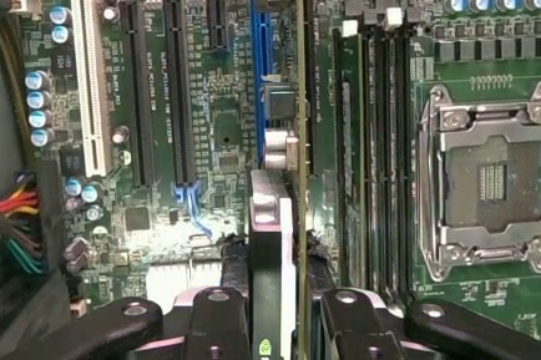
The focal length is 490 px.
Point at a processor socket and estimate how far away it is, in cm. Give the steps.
Location: (490, 158)
Endpoints: (488, 104), (493, 262)
Size in the image = sqrt((493 - 488)**2 + (262 - 104)**2) = 158 px
Physical size ~ 8.3 cm
Depth = focal length * physical size / size in the image = 490 * 8.3 / 158 = 25.7 cm
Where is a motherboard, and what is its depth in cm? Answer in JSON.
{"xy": [470, 20], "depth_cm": 24.3}
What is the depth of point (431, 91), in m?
0.24
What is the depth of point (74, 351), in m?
0.09
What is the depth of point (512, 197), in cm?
25.2
